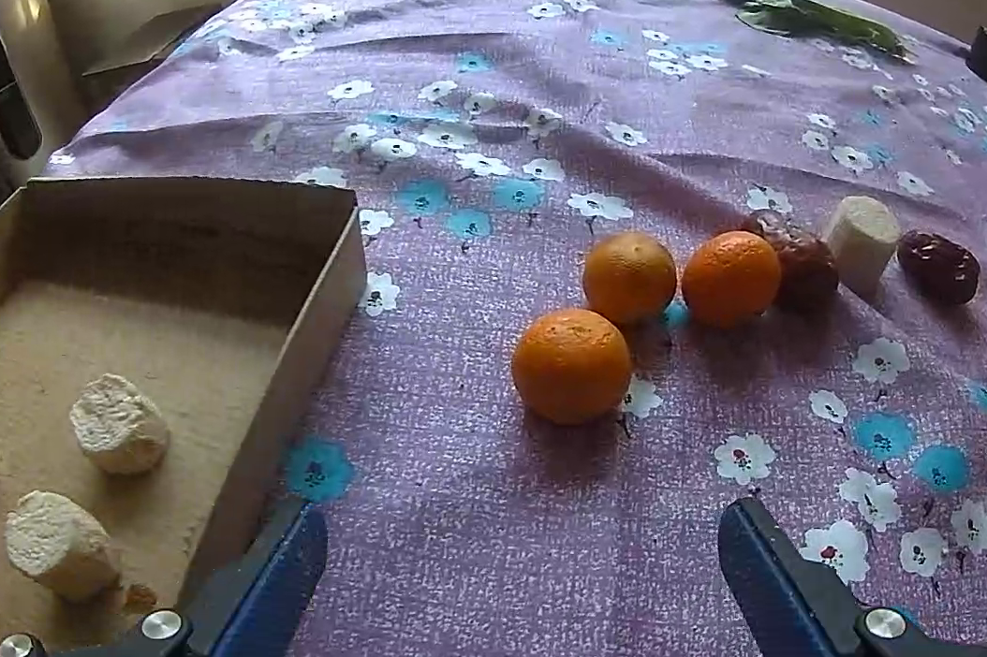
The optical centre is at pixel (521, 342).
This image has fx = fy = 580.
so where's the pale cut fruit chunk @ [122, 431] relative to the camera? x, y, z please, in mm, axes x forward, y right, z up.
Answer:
[140, -120, -25]
